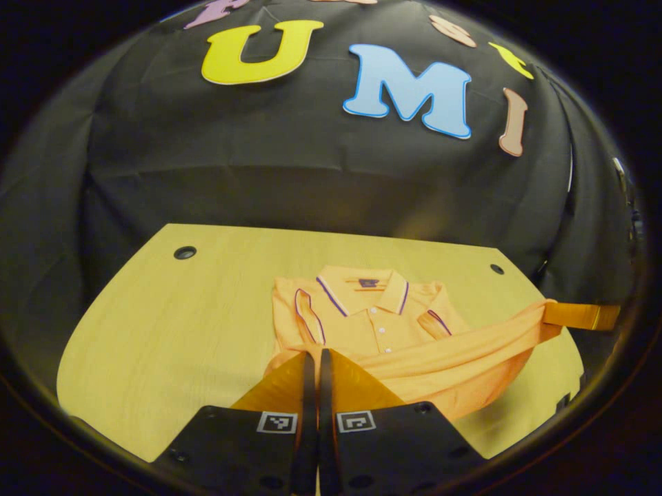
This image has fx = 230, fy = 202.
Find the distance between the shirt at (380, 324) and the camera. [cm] About 34.3 cm from the camera.
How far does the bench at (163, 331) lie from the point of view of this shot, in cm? Roughly 25.5 cm.
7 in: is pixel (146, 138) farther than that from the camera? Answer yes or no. Yes
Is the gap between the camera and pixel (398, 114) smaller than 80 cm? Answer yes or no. Yes
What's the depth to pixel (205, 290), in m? The camera is 0.356 m from pixel (205, 290).
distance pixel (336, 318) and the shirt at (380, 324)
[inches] The distance is about 3.0 in.
